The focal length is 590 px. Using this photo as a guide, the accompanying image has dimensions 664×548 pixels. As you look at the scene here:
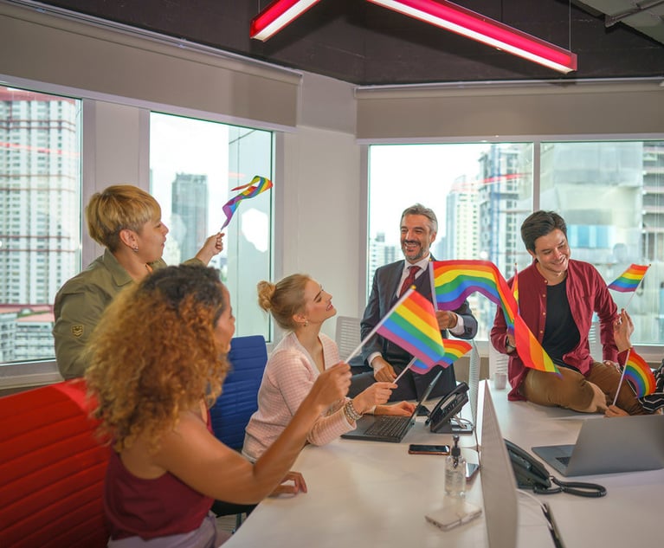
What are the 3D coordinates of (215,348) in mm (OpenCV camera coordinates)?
(-278, 177, 1403)

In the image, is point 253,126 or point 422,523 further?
point 253,126

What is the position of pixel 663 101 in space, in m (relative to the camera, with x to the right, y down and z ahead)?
(2.67, -1.39, 4.75)

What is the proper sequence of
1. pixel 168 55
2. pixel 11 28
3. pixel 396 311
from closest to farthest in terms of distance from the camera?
pixel 396 311 < pixel 11 28 < pixel 168 55

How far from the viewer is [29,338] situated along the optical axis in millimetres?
3680

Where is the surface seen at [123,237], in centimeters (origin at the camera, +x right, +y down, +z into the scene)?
(-83, -14, 233)

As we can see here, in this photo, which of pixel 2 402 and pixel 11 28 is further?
pixel 11 28

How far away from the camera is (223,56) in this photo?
4.27 m

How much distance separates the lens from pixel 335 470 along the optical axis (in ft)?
6.18

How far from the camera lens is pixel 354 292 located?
16.9 feet

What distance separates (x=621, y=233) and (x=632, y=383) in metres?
2.84

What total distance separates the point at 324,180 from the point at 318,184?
72mm

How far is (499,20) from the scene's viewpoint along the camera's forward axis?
188 inches

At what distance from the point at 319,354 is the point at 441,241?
9.56ft

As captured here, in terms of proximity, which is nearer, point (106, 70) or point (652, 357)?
point (106, 70)

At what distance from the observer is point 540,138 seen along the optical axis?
16.0 feet

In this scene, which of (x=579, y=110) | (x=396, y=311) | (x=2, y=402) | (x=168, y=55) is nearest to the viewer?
(x=2, y=402)

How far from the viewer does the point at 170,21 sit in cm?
393

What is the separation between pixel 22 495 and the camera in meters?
1.43

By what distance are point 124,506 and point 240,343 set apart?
1508mm

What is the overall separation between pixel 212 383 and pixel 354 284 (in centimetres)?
373

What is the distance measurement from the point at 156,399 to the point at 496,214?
14.1 ft

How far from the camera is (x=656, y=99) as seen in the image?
15.6 feet
